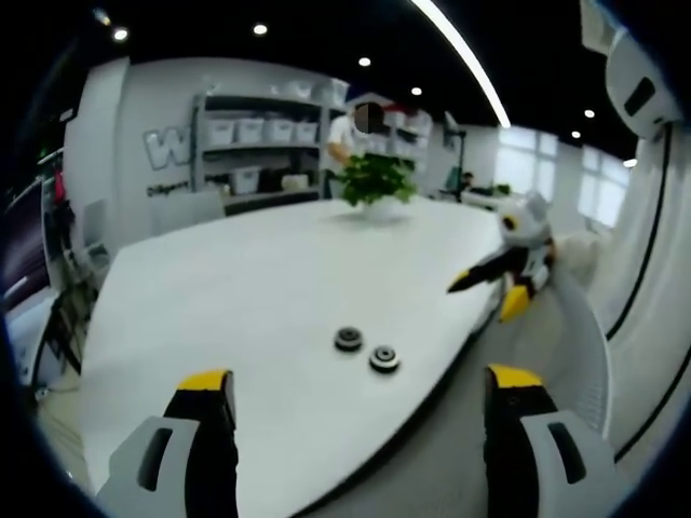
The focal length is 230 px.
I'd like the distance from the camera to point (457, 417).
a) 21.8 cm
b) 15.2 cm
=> a)
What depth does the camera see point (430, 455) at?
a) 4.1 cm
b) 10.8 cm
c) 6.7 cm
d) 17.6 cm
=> d)
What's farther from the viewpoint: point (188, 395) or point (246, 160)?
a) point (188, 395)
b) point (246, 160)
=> b)
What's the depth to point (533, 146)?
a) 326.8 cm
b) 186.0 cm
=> a)
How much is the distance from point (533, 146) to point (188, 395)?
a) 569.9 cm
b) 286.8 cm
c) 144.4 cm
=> a)
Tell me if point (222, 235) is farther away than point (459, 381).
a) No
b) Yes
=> b)
